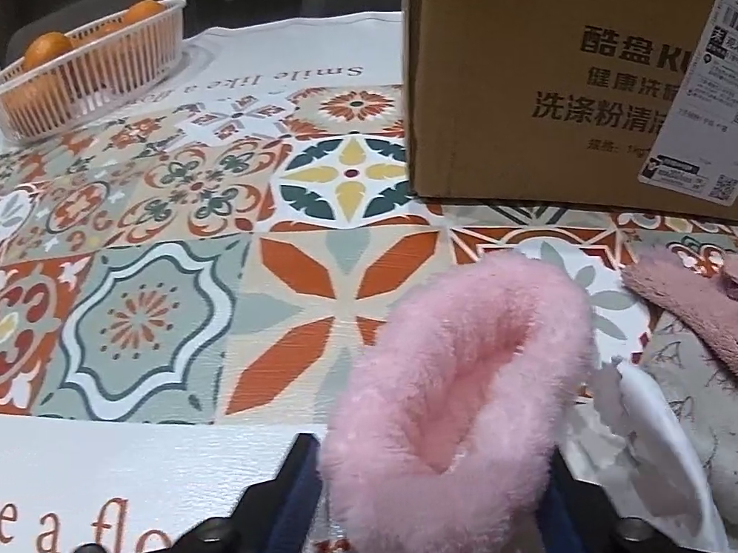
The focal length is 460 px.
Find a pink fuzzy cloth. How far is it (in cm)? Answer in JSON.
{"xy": [442, 430], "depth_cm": 10.0}
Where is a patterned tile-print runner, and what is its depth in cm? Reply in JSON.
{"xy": [146, 269], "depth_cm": 18.3}
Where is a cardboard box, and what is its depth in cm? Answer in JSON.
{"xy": [562, 35], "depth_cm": 14.7}
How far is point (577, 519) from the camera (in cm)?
8.0
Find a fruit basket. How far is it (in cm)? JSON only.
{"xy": [113, 59], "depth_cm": 28.8}
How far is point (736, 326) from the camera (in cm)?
13.8
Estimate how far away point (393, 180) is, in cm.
22.9
